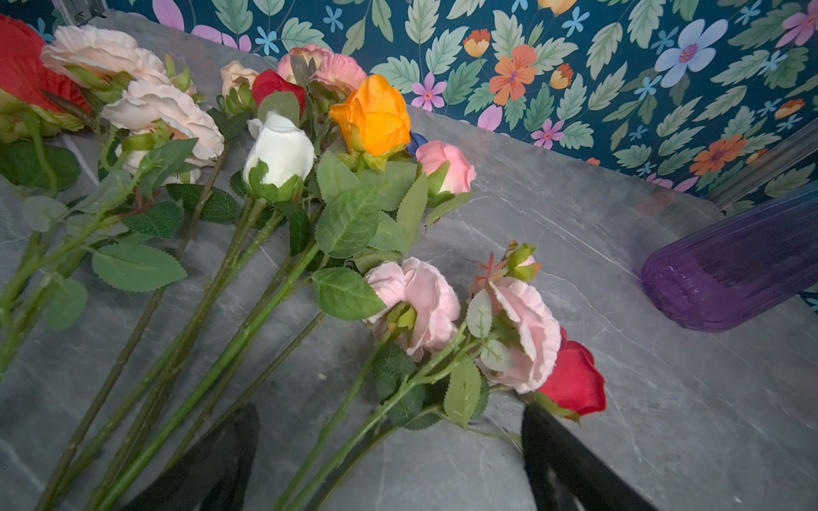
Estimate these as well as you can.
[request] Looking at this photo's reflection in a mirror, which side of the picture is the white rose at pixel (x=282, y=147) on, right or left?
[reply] Right.
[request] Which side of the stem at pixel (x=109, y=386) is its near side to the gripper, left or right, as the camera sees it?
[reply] Right.
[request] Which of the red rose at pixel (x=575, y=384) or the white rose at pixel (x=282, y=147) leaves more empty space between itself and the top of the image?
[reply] The red rose.
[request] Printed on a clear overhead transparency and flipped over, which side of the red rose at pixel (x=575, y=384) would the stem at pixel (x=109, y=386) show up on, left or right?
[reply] Right.
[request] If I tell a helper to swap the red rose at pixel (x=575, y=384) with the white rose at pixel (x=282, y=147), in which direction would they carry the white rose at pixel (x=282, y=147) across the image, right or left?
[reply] Right.
